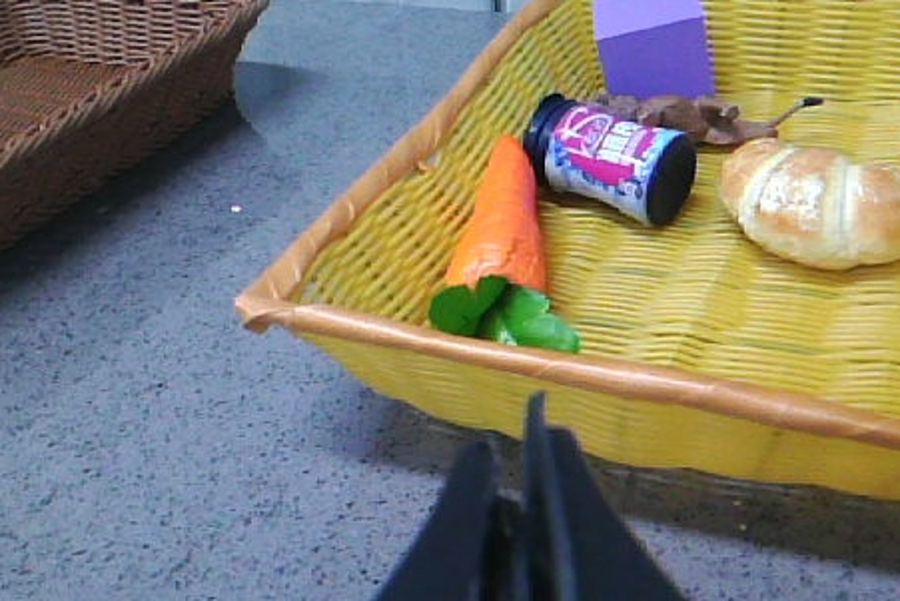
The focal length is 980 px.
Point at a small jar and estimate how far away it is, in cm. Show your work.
Position in the image: (597, 154)
Endpoints: (528, 132), (690, 186)
Size in pixels = √((690 − 528)² + (186 − 132)²) = 171 px
True size ≈ 8.7 cm
Depth = focal length × true size / size in pixels = 980 × 8.7 / 171 = 49.9 cm
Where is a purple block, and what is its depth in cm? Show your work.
Position in the image: (651, 26)
Endpoints: (600, 51), (704, 35)
Size in pixels = √((704 − 600)² + (51 − 35)²) = 105 px
True size ≈ 5.7 cm
Depth = focal length × true size / size in pixels = 980 × 5.7 / 105 = 53.2 cm
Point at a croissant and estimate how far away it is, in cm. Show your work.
Position in the image: (823, 210)
Endpoints: (810, 263), (838, 153)
Size in pixels = √((838 − 810)² + (263 − 153)²) = 114 px
True size ≈ 5.1 cm
Depth = focal length × true size / size in pixels = 980 × 5.1 / 114 = 43.8 cm
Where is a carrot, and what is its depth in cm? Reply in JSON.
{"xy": [499, 244], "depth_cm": 40.0}
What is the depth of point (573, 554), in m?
0.085
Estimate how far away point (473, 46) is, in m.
0.738
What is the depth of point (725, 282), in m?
0.444
